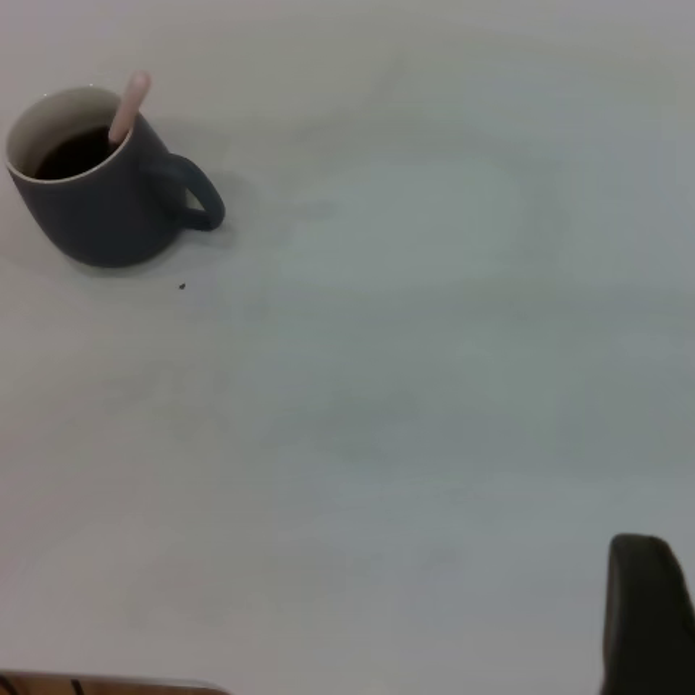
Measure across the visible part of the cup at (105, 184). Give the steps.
Physical size: about 9.6 cm
Edges: (51, 239), (156, 134)
Size in pixels = sqrt((156 - 51)^2 + (239 - 134)^2) = 148 px
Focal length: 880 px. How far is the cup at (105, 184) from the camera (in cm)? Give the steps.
Depth = focal length * physical size / size in pixels = 880 * 9.6 / 148 = 57.1 cm
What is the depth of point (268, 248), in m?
0.60
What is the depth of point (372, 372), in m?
0.55
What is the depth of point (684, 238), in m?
0.59
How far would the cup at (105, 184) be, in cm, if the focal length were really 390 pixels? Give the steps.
Depth = focal length * physical size / size in pixels = 390 * 9.6 / 148 = 25.3 cm
